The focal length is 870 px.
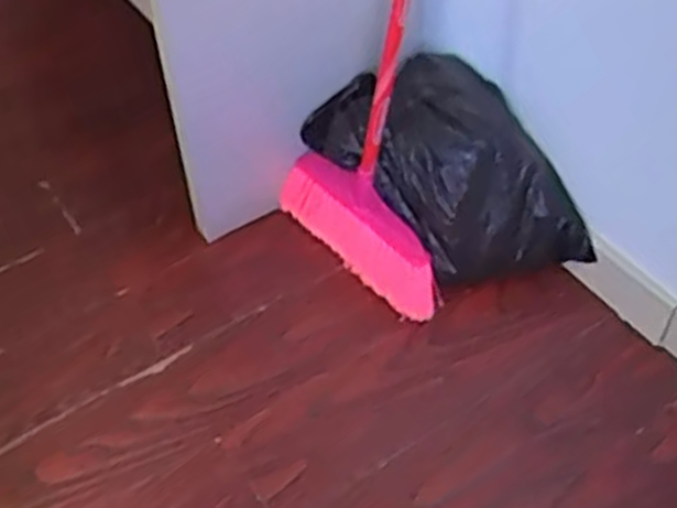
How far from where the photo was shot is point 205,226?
1346mm

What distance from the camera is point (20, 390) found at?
116.7 centimetres

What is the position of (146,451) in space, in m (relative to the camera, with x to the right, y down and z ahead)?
(-0.238, 0.245, 1.088)

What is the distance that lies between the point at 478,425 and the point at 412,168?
35.8 centimetres

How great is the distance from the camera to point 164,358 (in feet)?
3.863

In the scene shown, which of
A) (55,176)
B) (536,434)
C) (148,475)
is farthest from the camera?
(55,176)

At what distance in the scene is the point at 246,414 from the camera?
3.803 feet

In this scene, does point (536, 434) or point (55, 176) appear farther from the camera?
point (55, 176)

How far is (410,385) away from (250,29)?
23.37 inches

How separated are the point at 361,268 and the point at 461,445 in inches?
11.07

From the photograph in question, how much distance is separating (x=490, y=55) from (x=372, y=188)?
27.4 cm

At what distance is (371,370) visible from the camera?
1215mm

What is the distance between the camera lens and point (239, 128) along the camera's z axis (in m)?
1.362

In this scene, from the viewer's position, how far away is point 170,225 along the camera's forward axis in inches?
54.00

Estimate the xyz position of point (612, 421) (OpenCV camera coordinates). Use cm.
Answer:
(36.2, 22.1, 114.8)

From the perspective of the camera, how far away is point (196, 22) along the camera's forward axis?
1.399 m

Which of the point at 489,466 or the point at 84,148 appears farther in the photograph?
the point at 84,148

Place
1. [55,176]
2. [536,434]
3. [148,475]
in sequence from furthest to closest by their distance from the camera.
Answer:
[55,176]
[536,434]
[148,475]

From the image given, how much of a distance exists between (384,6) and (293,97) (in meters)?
0.214

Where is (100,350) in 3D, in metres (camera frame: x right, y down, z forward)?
(-0.323, 0.131, 1.190)

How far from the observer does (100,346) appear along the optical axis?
3.918 ft

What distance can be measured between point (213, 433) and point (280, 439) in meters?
0.094
